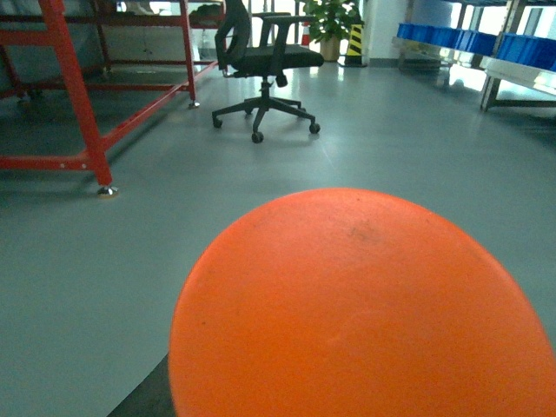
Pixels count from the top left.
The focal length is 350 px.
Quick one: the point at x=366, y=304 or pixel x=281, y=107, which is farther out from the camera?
Pixel x=281, y=107.
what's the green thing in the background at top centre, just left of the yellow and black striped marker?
It's a leafy potted plant.
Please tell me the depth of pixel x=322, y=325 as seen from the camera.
Around 3.1 in.
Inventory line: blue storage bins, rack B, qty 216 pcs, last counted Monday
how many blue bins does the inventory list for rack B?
216 pcs
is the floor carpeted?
No, it's smooth and hard
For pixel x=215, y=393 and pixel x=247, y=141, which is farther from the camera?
Pixel x=247, y=141.
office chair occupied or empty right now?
Empty
